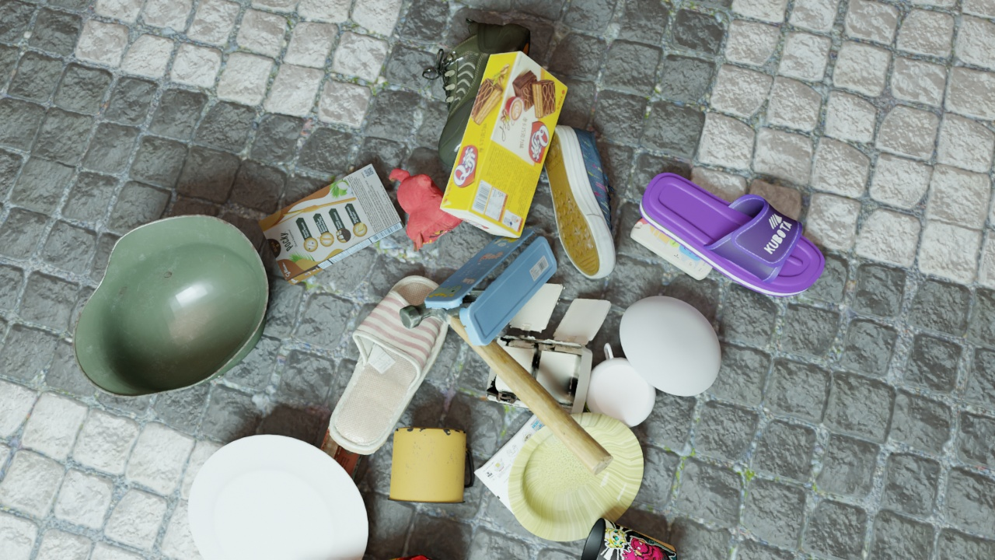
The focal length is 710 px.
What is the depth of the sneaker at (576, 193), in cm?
102.4
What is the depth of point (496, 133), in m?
0.957
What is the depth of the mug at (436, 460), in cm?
94.6
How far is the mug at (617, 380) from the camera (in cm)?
96.2
